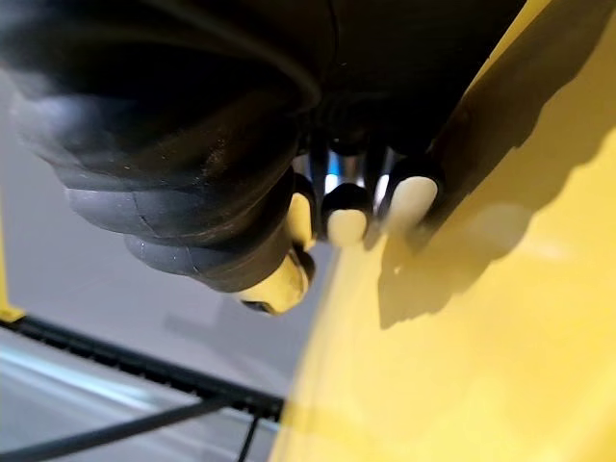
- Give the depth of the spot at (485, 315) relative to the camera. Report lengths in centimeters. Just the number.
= 8
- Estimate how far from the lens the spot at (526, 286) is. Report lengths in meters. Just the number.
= 0.07
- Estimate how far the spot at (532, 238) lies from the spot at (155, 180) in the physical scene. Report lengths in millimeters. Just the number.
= 88
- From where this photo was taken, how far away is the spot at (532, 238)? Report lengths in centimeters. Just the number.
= 7
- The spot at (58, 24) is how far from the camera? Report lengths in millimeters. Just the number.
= 37
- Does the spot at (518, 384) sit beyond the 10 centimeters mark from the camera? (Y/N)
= N
